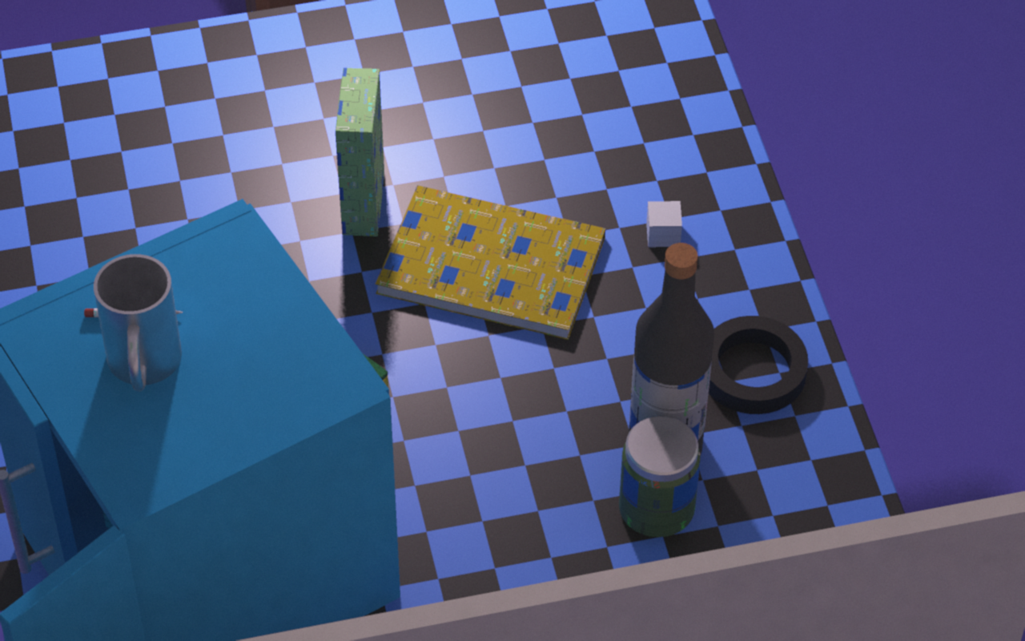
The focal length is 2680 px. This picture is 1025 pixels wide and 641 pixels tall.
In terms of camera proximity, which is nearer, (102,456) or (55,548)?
(102,456)

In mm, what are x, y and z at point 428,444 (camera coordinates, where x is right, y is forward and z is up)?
(-85, 2724, -126)

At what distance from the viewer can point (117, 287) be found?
234.4 cm

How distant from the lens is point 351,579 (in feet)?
8.318

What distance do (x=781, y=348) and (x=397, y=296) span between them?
409mm

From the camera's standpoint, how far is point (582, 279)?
9.309 ft

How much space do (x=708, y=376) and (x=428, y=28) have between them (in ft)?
2.238

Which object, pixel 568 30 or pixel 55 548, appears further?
pixel 568 30

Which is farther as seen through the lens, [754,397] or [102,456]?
[754,397]

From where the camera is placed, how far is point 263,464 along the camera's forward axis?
7.605 ft

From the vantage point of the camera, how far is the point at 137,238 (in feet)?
9.486

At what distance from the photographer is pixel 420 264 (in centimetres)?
284.9

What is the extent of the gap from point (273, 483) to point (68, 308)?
0.835 ft

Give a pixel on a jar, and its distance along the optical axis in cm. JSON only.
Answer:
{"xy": [659, 477], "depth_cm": 257.3}

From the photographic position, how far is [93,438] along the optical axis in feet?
7.630

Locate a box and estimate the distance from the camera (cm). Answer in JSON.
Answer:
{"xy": [359, 151], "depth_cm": 278.8}

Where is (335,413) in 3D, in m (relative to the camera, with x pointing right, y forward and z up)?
(-0.155, 2.343, -0.082)

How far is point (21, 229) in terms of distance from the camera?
2898 mm

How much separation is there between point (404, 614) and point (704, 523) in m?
0.567
